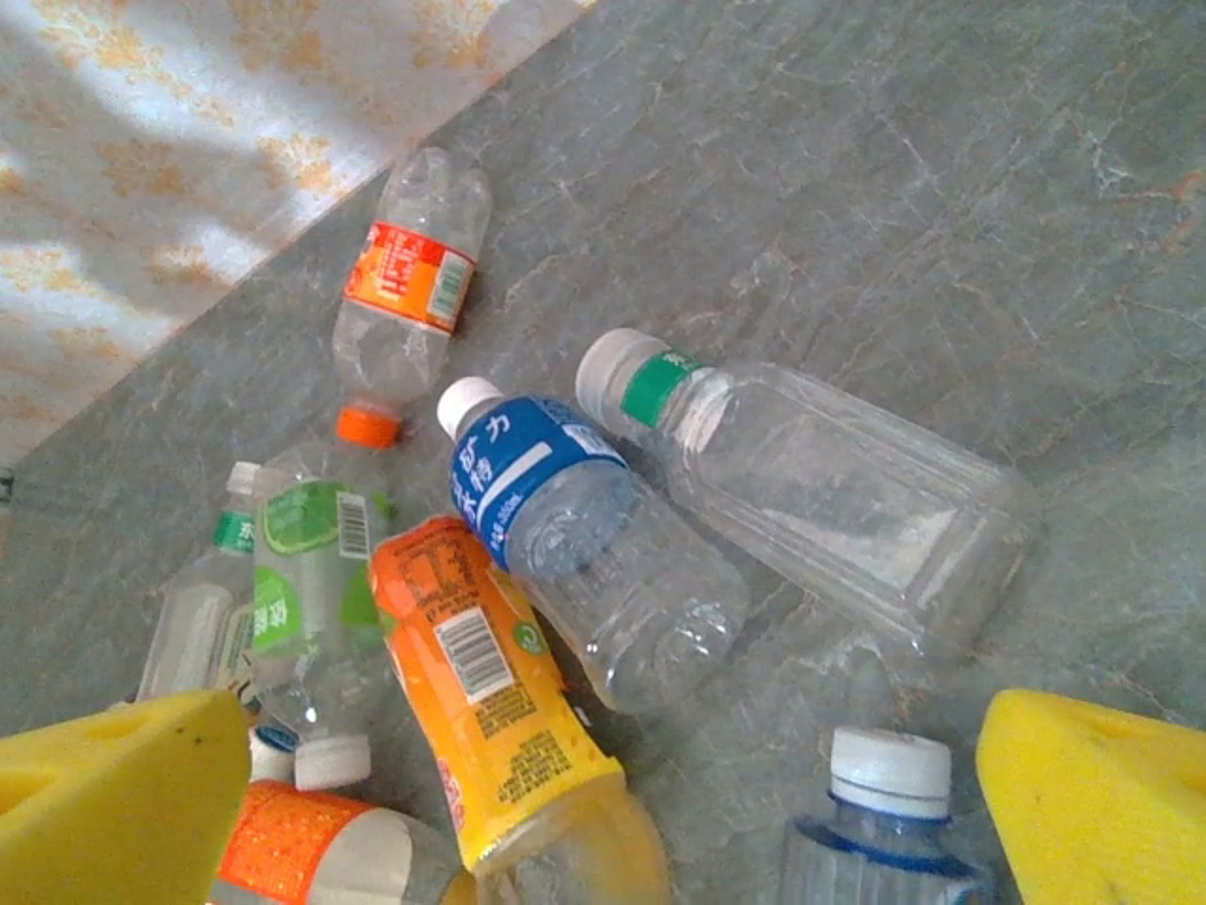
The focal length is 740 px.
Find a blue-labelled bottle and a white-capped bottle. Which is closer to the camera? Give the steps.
Blue-labelled bottle: pixel (634, 589), depth ≈ 23.6 cm
White-capped bottle: pixel (869, 510), depth ≈ 20.6 cm
Compare the depths: 20.6 < 23.6
Closer to the camera: white-capped bottle
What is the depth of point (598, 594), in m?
0.239
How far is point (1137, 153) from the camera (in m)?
0.241
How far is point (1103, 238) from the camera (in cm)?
24.0
